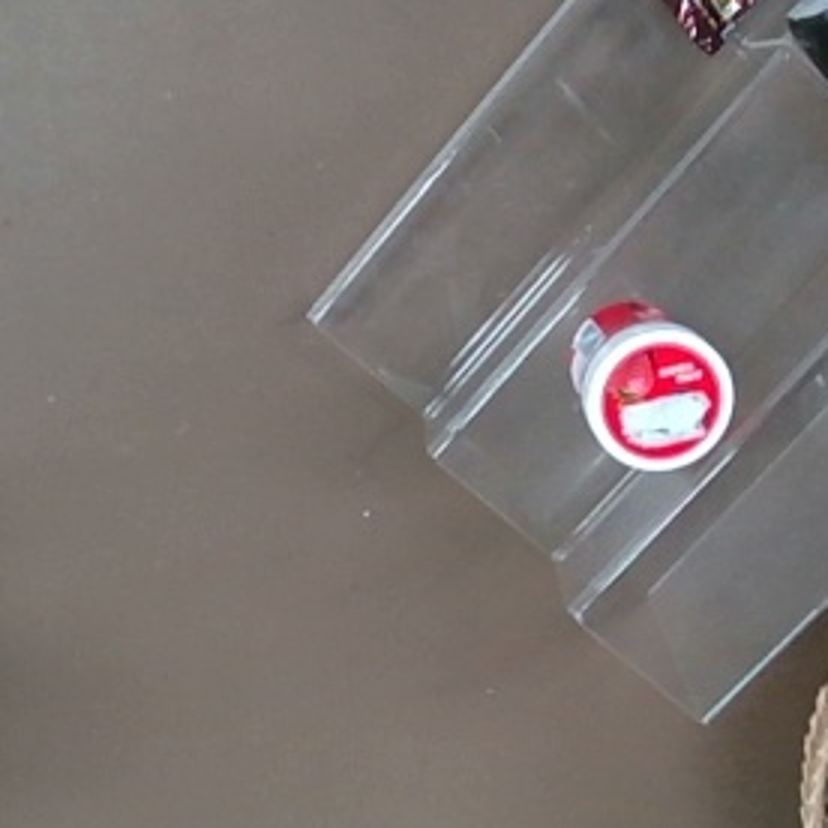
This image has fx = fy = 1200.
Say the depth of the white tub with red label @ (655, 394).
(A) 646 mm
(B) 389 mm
B
